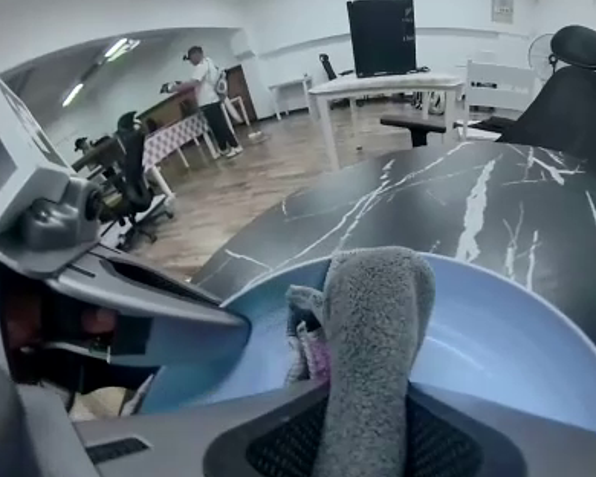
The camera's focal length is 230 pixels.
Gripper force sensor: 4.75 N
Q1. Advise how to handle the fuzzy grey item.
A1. Keep a firm grip on the soft fabric and lift it slowly so that it doesn't slip or drag the other cloth along.

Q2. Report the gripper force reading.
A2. 4.75 N

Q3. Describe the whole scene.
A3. A gripper is at a dark, white-veined table, with a fuzzy grey cloth between its jaws over a blue dish that has another cloth in it. Behind it is a room with a wooden floor, white walls, office chairs and a white table with a black screen on it. A person stands at another table in the background.

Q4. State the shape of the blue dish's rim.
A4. Round

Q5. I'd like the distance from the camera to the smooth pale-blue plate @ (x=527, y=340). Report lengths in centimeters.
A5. 7.2 cm.

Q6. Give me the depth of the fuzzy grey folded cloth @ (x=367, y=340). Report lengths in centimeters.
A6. 8.6 cm.

